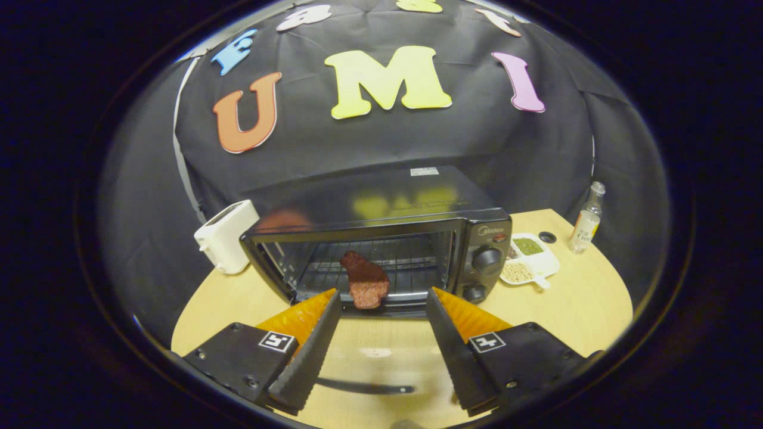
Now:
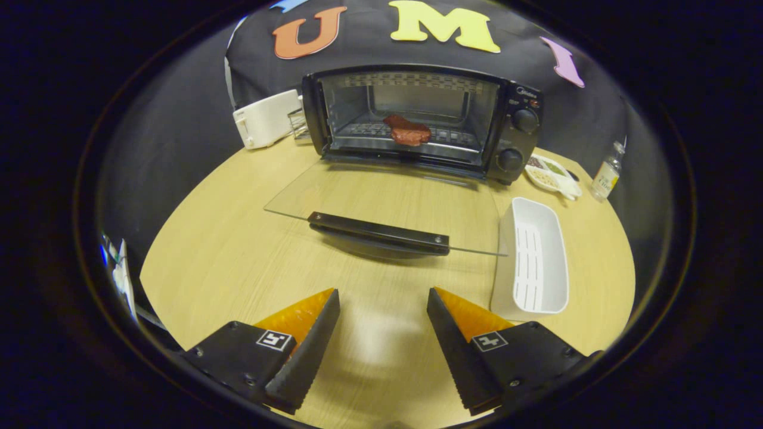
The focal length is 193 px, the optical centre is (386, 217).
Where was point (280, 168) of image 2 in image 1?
[258, 309]
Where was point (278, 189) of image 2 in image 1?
hidden
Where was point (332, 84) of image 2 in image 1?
[271, 239]
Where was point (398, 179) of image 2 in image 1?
[369, 326]
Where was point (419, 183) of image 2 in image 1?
[389, 330]
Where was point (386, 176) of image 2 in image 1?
[357, 325]
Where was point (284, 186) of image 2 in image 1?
hidden
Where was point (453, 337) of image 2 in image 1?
on the gripper
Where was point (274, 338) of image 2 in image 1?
on the gripper
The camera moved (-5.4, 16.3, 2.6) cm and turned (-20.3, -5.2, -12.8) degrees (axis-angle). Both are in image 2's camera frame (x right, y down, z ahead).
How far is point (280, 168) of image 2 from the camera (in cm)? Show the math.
Same point in image 1: (258, 309)
Lens distortion: too large to triangulate
Depth ≈ 34.8 cm
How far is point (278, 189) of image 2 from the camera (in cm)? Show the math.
Same point in image 1: hidden, so can't triangulate
Depth ≈ 29.5 cm
